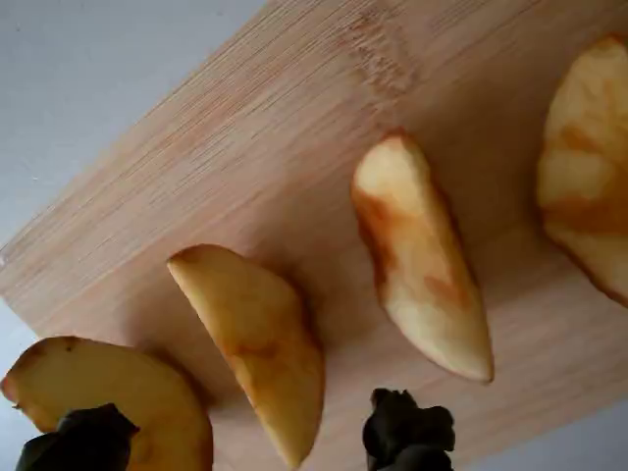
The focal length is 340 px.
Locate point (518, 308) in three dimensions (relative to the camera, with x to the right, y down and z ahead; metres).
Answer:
(0.092, 0.020, 0.136)

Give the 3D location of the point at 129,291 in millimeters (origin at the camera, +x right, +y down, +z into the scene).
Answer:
(-74, 16, 160)

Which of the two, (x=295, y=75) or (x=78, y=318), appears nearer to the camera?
(x=295, y=75)

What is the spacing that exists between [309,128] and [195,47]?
51 millimetres

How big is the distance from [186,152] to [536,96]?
126mm

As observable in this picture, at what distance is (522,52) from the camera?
0.363ft

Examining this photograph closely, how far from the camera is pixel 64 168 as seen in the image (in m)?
0.145

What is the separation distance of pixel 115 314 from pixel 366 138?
5.44 inches

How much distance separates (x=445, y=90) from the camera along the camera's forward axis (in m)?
0.117

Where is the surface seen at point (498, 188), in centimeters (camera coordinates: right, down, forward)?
(7.7, -2.5, 12.4)

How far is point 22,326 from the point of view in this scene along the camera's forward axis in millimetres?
175

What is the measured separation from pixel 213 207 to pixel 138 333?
75mm

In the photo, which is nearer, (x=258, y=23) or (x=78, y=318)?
(x=258, y=23)

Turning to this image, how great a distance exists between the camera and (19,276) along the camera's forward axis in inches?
6.50

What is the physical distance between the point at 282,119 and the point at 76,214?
100 mm

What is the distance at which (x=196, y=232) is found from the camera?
14.6 centimetres

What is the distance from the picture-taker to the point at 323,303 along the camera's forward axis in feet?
0.487

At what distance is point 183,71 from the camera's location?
0.420 ft

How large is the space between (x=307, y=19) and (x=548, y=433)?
0.206m

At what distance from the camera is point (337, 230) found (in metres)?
0.138
